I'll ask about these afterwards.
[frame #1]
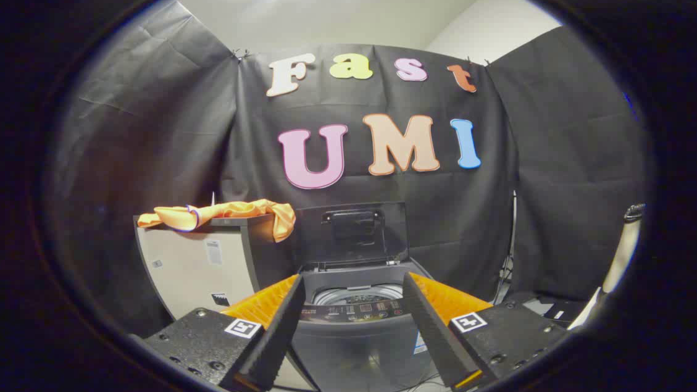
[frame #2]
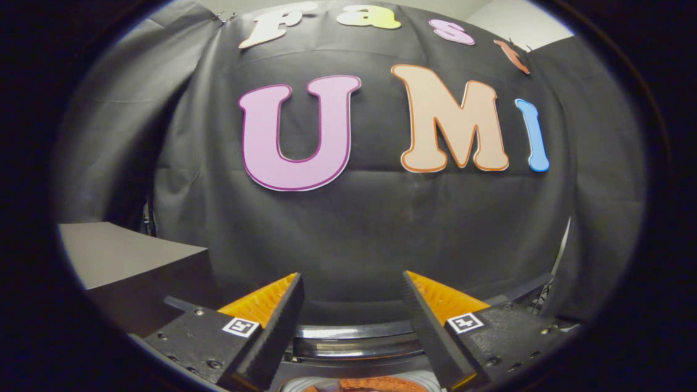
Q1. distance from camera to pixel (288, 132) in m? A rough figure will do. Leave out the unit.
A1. 0.43

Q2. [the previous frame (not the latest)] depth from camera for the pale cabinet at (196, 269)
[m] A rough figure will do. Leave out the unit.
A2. 0.31

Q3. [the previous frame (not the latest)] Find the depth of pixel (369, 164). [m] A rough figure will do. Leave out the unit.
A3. 0.83

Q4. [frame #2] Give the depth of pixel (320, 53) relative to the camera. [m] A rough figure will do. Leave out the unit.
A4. 0.41

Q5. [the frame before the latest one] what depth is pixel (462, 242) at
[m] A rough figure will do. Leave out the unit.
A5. 0.86

